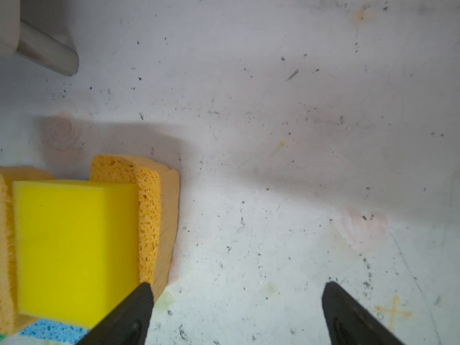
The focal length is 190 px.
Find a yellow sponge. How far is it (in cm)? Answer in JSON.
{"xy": [75, 218], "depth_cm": 12.0}
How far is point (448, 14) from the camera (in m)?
0.133
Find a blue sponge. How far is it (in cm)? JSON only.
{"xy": [46, 329], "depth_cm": 17.1}
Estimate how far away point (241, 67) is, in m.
0.158
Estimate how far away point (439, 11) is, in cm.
13.3
